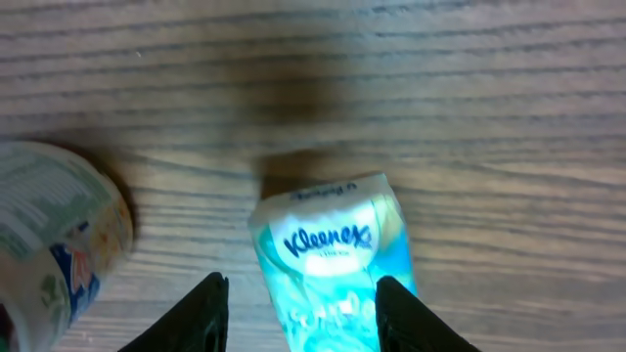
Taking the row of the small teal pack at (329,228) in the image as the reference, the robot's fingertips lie below it.
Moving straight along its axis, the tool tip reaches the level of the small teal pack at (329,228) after 0.02 m.
